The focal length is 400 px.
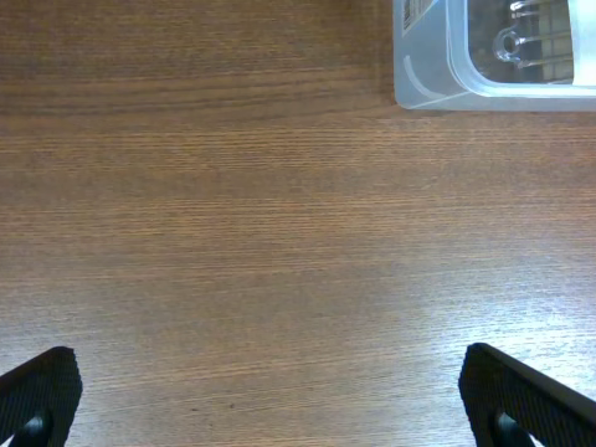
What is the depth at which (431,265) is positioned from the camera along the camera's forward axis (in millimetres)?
292

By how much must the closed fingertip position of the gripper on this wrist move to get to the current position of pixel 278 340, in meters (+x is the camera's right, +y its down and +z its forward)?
(-0.007, 0.047, 0.185)

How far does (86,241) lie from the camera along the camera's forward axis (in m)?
0.254

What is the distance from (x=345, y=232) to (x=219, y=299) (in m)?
0.098

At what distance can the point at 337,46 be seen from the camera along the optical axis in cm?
26.9

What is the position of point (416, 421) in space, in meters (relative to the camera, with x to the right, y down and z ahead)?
(0.087, 0.146, 0.300)

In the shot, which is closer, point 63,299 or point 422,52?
point 422,52

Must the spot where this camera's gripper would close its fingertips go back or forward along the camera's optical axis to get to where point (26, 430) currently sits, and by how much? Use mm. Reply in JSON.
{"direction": "back", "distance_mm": 19}

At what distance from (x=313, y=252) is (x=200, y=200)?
0.275 ft

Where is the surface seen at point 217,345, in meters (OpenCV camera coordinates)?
(-0.055, 0.084, 0.273)

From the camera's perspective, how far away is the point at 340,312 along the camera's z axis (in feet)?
0.933

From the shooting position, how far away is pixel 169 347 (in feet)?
0.881

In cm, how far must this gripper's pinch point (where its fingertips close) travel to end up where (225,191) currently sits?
18.4

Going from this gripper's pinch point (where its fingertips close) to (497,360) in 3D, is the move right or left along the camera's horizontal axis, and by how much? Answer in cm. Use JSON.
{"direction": "right", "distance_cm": 4.8}

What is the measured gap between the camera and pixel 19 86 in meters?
0.241

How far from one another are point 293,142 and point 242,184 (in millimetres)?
44

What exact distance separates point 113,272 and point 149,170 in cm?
7.1

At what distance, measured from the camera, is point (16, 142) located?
0.243 m

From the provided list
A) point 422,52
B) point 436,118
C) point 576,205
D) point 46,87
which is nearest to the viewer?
point 422,52

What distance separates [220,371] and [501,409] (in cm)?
22.4

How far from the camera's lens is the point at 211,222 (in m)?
0.266

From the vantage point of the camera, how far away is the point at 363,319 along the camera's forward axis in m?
0.287

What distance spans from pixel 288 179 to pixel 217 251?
6.8cm

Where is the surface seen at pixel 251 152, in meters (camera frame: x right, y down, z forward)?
(-0.031, -0.047, 0.266)

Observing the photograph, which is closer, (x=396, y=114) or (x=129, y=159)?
(x=129, y=159)

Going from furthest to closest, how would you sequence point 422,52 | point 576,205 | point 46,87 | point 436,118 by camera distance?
point 576,205
point 436,118
point 46,87
point 422,52

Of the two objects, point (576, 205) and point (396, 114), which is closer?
point (396, 114)
